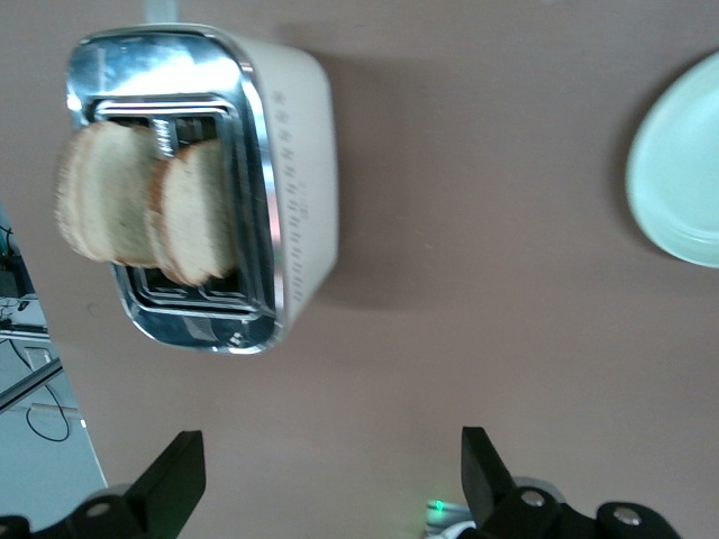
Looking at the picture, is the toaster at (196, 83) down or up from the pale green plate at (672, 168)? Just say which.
up
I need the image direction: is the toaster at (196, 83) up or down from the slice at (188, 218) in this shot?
up
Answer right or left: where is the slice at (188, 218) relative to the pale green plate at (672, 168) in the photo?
left
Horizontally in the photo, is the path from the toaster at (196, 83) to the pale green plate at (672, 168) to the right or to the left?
right
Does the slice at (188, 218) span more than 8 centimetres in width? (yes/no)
no
